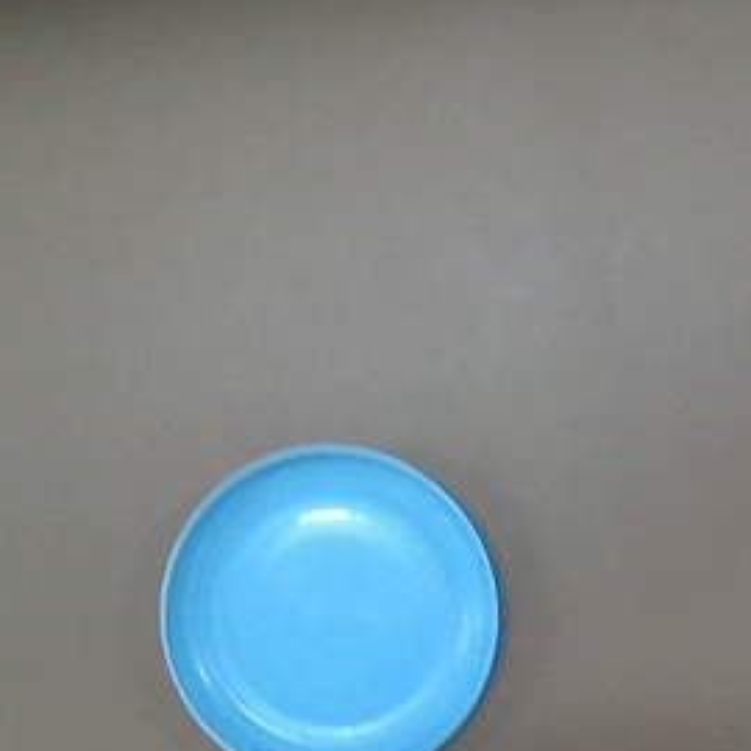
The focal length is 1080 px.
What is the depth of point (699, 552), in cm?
64.7
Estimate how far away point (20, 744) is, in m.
0.655
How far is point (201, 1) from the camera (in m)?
0.661
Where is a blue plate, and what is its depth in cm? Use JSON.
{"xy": [329, 618], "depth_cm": 64.5}
